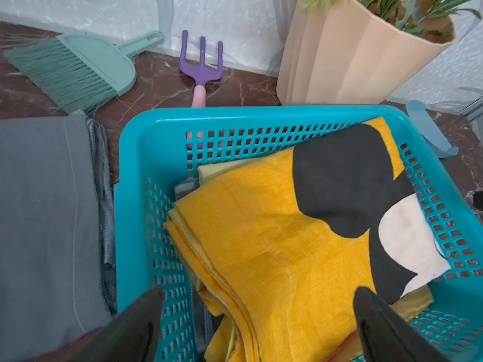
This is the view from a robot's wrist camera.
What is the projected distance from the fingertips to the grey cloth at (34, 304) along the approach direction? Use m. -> Looks like 0.049 metres.
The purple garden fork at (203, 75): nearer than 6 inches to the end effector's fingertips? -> Nope.
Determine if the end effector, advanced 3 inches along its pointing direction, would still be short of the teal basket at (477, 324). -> Nope.
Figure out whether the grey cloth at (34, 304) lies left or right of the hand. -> Going by the photo, left.
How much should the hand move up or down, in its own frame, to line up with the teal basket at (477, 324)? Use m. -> The gripper should go 0.125 metres down.
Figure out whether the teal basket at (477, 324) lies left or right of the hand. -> Pretty sure it's right.
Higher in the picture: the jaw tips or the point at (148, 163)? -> In the picture, the point at (148, 163) appears higher than the jaw tips.
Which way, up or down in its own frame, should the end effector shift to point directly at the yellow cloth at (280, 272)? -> Move down.
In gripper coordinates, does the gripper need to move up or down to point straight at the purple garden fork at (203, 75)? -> Move up.
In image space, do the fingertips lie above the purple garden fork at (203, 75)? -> Nope.
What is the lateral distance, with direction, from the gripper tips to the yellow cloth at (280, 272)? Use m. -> 0.020 metres to the right.
